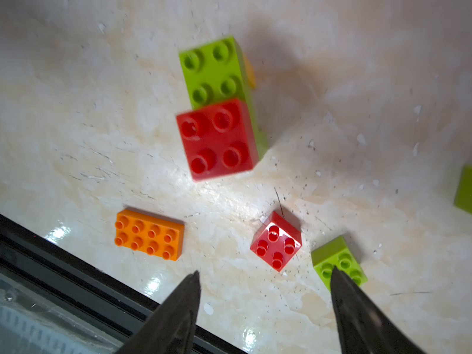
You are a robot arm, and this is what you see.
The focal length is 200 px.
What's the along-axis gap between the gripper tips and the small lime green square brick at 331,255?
5.3 cm
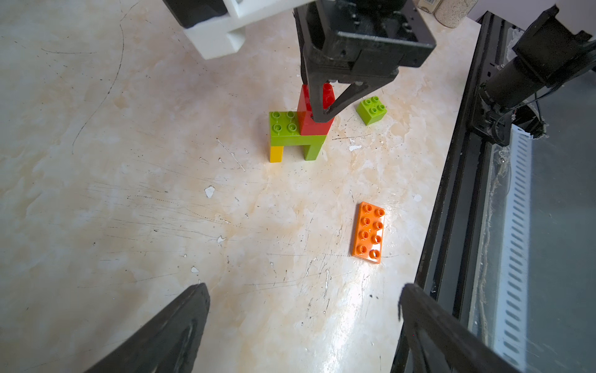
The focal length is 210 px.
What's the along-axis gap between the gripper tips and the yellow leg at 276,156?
18.5 cm
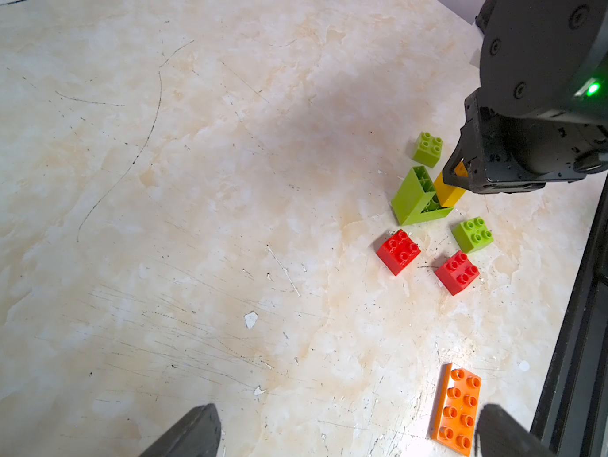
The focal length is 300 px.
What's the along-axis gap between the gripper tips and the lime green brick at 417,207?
23.6 cm
